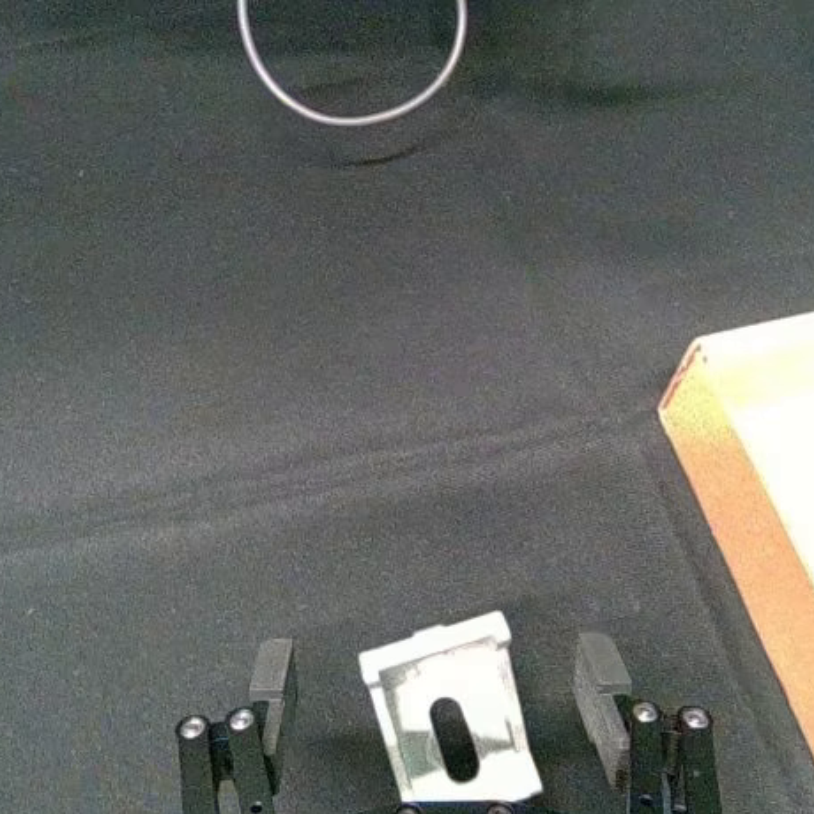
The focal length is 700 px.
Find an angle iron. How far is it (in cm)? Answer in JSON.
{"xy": [450, 724], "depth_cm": 18.4}
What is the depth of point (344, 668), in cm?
19.7
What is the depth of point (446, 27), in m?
0.333
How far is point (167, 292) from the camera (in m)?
0.265
